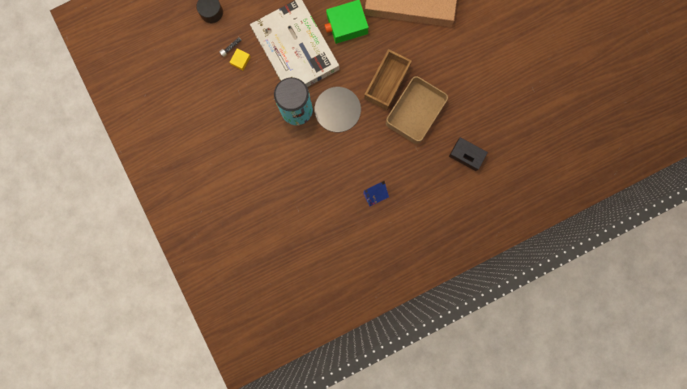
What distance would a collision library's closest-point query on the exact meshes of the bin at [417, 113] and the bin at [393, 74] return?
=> 0.4 inches
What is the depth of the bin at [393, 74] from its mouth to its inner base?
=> 1.2 inches
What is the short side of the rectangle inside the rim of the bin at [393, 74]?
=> 1.8 inches
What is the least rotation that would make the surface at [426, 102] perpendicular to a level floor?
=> 90 degrees
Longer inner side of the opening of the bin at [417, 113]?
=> 4.4 inches
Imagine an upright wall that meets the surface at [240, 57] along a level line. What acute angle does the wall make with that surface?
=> 90 degrees
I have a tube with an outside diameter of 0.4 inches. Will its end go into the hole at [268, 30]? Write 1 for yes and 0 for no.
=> 1
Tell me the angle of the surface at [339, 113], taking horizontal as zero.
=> 0 degrees
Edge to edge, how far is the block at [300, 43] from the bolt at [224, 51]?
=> 1.2 inches
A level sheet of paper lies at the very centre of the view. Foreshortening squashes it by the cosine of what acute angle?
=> 6 degrees
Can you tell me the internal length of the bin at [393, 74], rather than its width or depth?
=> 3.9 inches
